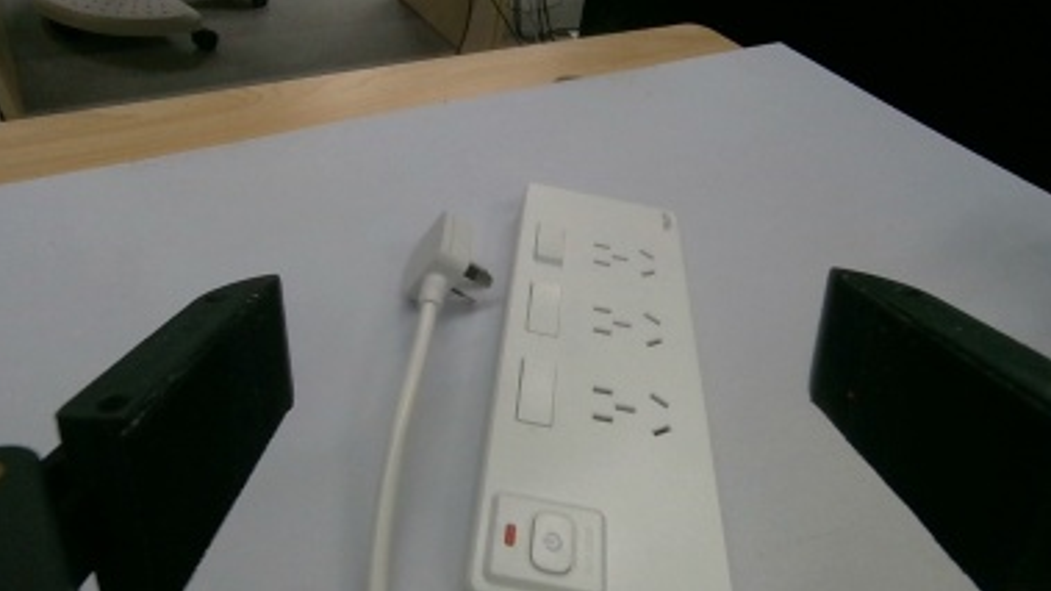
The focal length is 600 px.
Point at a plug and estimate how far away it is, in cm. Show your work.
Pixel: (445, 273)
Opposite edges: (405, 278), (469, 250)
Size in the image = sqrt((469 - 405)**2 + (278 - 250)**2) = 70 px
True size ~ 3.4 cm
Distance from the camera = focal length * true size / size in the image = 600 * 3.4 / 70 = 29.1 cm
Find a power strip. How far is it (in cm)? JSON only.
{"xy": [597, 506], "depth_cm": 20.6}
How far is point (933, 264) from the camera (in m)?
0.38
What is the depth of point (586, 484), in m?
0.21
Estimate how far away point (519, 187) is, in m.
0.37
